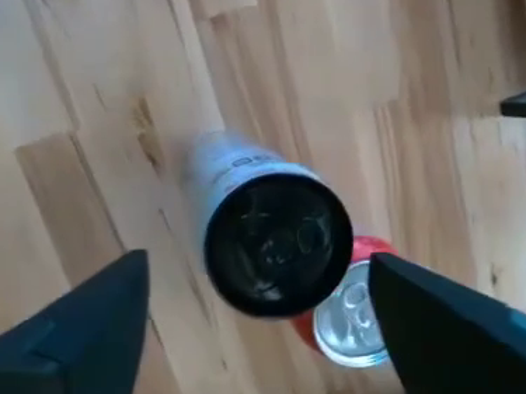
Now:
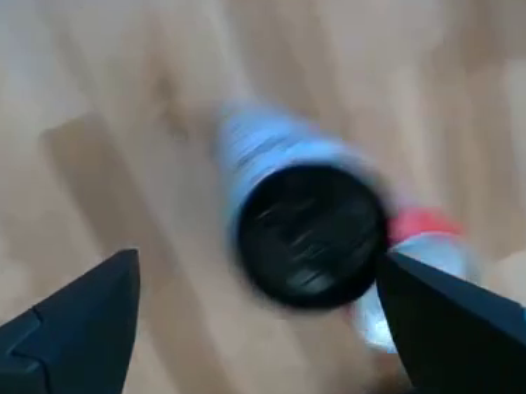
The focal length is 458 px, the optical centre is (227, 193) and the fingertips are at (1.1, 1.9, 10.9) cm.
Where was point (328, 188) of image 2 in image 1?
[298, 199]
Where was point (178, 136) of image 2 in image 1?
[149, 163]
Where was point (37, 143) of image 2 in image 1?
[11, 158]
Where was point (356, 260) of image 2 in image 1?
[317, 270]
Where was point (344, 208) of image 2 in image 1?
[310, 219]
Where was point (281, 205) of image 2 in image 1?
[254, 211]
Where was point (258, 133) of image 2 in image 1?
[233, 154]
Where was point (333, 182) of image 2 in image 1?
[302, 194]
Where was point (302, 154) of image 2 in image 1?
[274, 167]
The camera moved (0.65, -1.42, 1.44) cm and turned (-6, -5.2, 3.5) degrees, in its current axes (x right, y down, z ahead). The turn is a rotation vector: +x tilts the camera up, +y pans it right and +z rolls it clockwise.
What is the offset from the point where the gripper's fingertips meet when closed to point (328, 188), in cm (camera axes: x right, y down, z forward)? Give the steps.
In image 1: (298, 199)
Lens distortion: small
With the camera's turn undone = (298, 199) rotated by (6, 5.2, -3.5) degrees = (340, 145)
Parallax in y = 145 - 188 = -43 px
Pixels from centre = 145 - 193 = -48 px
Depth = (focal length * move down - pixels from centre * move ahead) / parallax = (458 * (-1.42) - (-48) * 1.44) / (-43) = (-650.36 - (-69.12)) / (-43) = -581.24 / (-43) = 13.5 cm
Right of the camera = (x - centre x) * depth / focal length = (328 - 227) * 13.5 / 458 = 3.0 cm
Down from the camera = (y - centre y) * depth / focal length = (188 - 193) * 13.5 / 458 = -0.1 cm
From the fingertips = (right, down, depth) - fingertips = (3.0, -0.1, 13.5) - (1.1, 1.9, 10.9) = (1.9, -2.0, 2.6) cm
Would the fingertips close on that exact spot? no
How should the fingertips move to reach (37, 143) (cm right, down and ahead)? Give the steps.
In image 1: (11, 158)
Lens distortion: small
With the camera's turn undone = (11, 158) rotated by (6, 5.2, -3.5) degrees = (55, 123)
Parallax in y = 123 - 143 = -20 px
Pixels from centre = 123 - 193 = -70 px
Depth = (focal length * move down - pixels from centre * move ahead) / parallax = (458 * (-1.42) - (-70) * 1.44) / (-20) = (-650.36 - (-100.8)) / (-20) = -549.56 / (-20) = 27.5 cm
Right of the camera = (x - centre x) * depth / focal length = (37 - 227) * 27.5 / 458 = -11.4 cm
Down from the camera = (y - centre y) * depth / focal length = (143 - 193) * 27.5 / 458 = -3.0 cm
From the fingertips = (right, down, depth) - fingertips = (-11.4, -3.0, 27.5) - (1.1, 1.9, 10.9) = (-12.5, -4.9, 16.6) cm
Would the fingertips close on that exact spot? no
